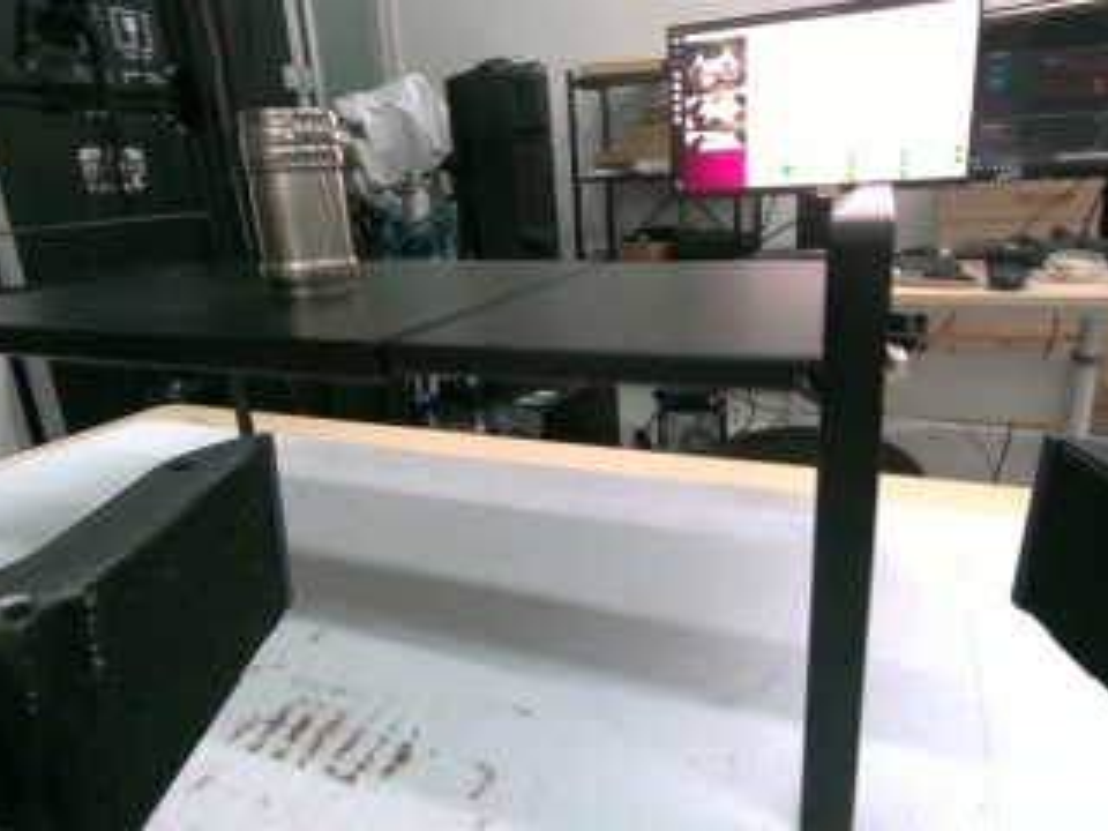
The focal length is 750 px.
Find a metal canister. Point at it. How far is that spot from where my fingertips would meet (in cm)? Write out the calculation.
Where the fingertips would meet: pixel (640, 470), depth ≈ 11.2 cm
Metal canister: pixel (289, 133), depth ≈ 30.9 cm
Forward = object depth − fingertip depth = 30.9 − 11.2 = 19.7 cm
Right of the fingertips ≈ -12.9 cm
Down from the fingertips ≈ -12.5 cm
Straight-line distance = √(forward² + right² + down²) = √(19.7² + (-12.9)² + (-12.5)²) = 26.7 cm
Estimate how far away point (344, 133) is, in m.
2.69
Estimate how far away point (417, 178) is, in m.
2.68
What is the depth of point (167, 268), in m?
0.49
